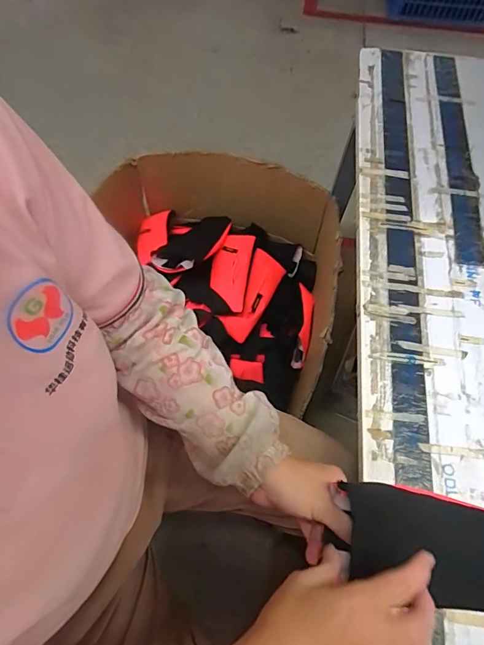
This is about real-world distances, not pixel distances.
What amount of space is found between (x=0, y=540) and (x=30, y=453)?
4.9cm

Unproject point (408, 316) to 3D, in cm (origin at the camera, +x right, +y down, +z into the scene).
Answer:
(20.9, -0.7, 52.9)

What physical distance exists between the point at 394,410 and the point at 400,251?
22.2 centimetres

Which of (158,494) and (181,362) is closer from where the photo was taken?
(181,362)

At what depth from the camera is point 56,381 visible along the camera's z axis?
27.6 centimetres

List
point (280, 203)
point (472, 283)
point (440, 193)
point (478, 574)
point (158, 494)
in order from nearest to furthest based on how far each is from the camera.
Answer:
point (478, 574) < point (158, 494) < point (472, 283) < point (440, 193) < point (280, 203)

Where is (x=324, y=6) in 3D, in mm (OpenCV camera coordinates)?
(392, -1501, 2010)

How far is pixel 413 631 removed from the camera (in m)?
0.310

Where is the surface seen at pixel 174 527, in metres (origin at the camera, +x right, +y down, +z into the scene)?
(-0.178, 0.543, 1.122)

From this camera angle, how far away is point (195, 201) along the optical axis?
3.535 feet

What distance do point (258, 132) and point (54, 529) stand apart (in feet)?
6.582

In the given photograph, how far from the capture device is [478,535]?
1.301 feet

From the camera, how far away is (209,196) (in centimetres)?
105.0

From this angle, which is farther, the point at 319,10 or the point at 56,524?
the point at 319,10

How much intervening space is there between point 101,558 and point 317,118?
189.8cm

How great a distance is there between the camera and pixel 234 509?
0.560 meters

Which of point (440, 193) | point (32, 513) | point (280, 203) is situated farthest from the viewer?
point (280, 203)

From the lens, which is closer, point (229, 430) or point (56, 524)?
point (56, 524)

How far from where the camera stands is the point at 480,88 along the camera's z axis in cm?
70.6

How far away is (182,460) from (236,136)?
1896 millimetres

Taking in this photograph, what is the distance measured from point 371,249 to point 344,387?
0.387m

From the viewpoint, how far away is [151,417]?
44.0 cm

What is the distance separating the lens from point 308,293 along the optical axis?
3.495 feet
